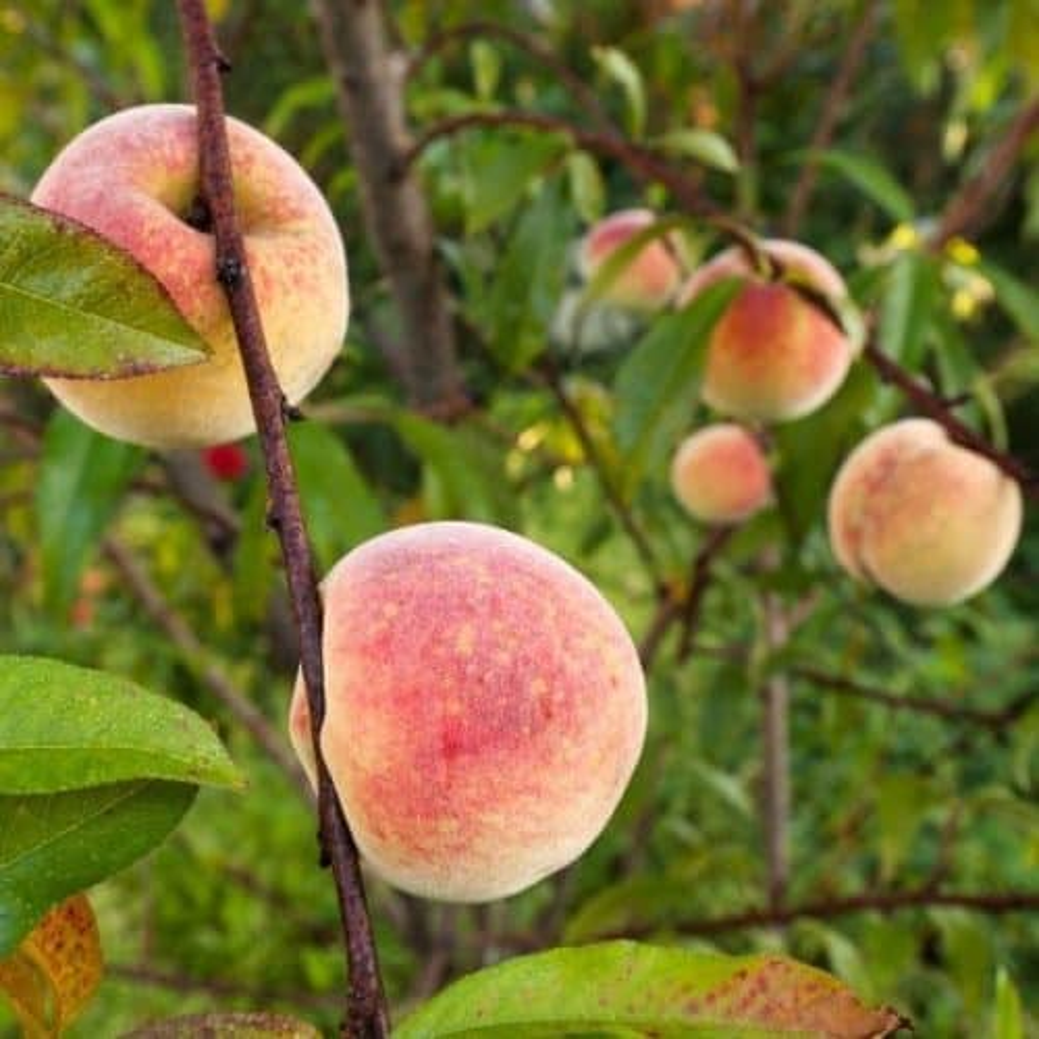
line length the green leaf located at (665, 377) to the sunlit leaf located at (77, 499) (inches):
7.1
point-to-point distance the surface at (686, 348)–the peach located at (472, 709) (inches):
10.4
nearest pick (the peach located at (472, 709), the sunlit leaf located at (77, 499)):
peach
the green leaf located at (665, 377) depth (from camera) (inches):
26.5
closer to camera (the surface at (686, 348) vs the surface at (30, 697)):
surface at (30, 697)
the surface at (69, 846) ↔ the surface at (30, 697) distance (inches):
1.3
